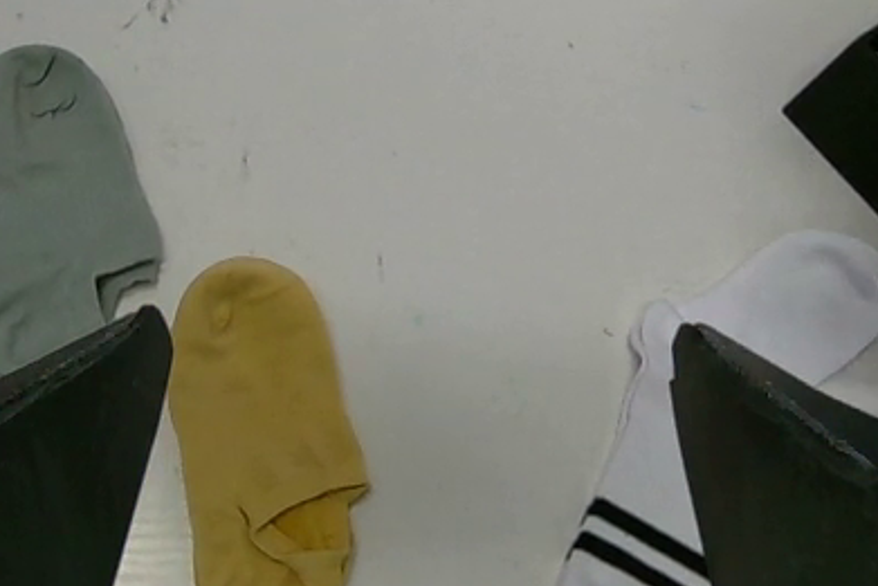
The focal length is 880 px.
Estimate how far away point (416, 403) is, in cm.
41.8
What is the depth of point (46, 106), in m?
0.416
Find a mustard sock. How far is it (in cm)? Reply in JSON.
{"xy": [272, 465], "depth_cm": 37.3}
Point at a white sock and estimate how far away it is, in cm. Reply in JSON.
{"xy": [802, 306], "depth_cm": 51.7}
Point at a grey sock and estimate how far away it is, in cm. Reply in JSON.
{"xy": [59, 227], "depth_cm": 39.3}
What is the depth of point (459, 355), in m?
0.436
